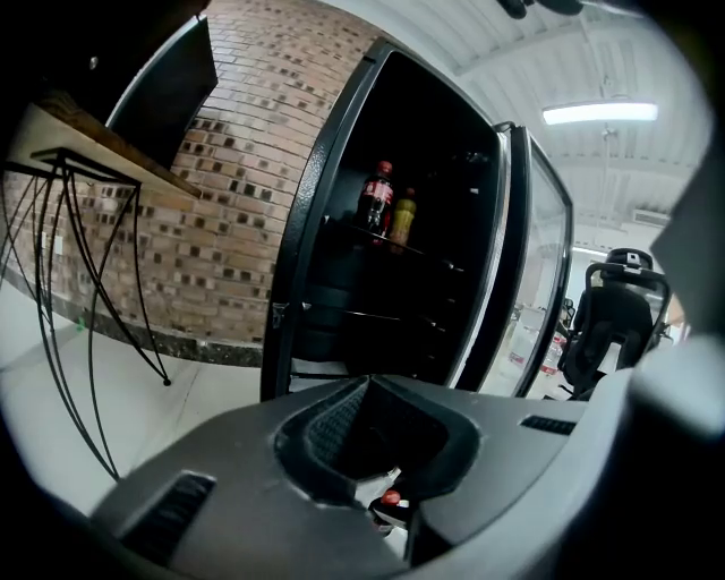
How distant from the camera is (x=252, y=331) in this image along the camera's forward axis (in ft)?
2.35

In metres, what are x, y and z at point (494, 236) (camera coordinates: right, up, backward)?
(0.277, 0.110, -0.305)

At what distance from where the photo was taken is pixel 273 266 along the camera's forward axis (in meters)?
0.71

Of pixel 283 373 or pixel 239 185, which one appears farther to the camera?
pixel 239 185

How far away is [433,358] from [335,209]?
0.49m

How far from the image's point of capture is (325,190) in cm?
17.7

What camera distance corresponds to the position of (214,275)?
60.0cm

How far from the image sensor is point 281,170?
631mm

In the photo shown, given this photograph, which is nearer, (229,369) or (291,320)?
(291,320)

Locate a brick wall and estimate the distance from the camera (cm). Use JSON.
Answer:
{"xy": [225, 170], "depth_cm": 52.3}

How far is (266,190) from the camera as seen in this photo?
62.7 cm

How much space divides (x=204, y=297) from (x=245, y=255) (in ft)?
0.88

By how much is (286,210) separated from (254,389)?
0.81 meters

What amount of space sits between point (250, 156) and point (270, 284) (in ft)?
1.92

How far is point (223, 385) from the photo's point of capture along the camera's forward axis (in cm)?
55.0

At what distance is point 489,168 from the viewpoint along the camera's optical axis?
1.011 feet

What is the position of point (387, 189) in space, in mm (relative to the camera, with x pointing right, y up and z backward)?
(46, 191, -304)

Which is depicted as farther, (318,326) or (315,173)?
(318,326)
